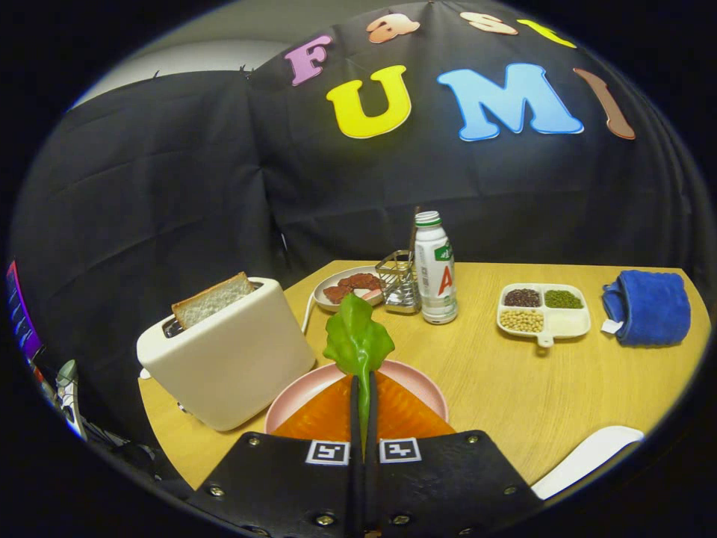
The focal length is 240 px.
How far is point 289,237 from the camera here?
3.394ft

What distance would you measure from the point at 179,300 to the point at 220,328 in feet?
2.302

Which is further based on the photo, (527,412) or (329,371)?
(329,371)

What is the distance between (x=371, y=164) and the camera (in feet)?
2.314

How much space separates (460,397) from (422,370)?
7.5 cm

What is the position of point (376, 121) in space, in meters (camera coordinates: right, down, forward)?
(0.053, -0.534, 0.637)

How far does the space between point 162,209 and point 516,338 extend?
1056 mm

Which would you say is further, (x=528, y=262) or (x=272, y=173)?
(x=272, y=173)

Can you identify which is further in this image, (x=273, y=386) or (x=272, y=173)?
(x=272, y=173)

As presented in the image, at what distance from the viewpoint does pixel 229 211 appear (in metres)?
0.874

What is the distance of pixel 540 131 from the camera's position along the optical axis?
38.7cm

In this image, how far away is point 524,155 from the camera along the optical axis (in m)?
0.448

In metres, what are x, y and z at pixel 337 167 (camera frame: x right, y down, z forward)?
(-0.072, -0.403, 0.775)

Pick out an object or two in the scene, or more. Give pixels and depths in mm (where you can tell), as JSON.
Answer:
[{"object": "cream toaster", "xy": [231, 363], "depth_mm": 229}, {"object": "wire rack", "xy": [398, 282]}, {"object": "pink plate", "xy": [419, 380], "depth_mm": 245}, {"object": "blue cloth", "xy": [647, 307]}, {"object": "green leaf", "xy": [357, 340]}, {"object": "white bottle", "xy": [435, 269], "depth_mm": 345}]

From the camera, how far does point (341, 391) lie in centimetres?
11.1

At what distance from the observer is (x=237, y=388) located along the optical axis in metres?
0.231

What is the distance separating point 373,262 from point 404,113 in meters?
0.552

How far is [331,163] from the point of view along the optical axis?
2.568ft
